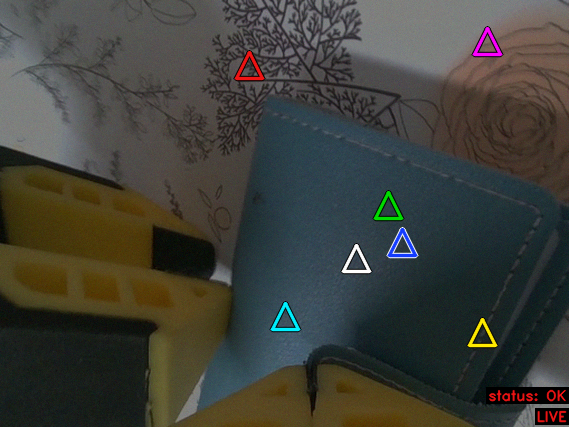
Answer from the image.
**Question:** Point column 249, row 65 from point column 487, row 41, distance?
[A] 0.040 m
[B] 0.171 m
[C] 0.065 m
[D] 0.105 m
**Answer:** C

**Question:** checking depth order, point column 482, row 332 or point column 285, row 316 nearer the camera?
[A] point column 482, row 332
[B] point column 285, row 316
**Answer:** A

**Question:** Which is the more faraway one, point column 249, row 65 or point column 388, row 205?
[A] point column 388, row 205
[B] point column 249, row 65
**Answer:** B

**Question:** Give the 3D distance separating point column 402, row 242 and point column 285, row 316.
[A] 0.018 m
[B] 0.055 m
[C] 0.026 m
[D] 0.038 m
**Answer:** D

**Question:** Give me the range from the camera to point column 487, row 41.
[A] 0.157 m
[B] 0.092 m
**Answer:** B

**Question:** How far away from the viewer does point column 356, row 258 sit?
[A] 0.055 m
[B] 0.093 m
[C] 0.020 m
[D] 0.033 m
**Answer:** B

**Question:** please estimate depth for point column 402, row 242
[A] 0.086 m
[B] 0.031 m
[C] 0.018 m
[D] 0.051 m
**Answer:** A

